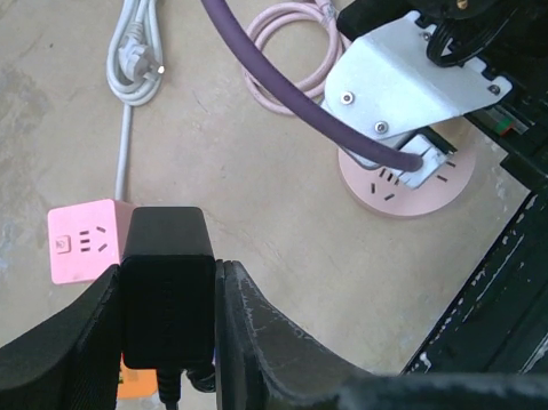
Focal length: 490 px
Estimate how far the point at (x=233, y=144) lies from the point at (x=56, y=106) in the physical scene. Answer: around 19.1 cm
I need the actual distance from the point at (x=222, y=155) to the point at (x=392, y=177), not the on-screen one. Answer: around 14.8 cm
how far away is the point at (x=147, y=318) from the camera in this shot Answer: around 12.8 cm
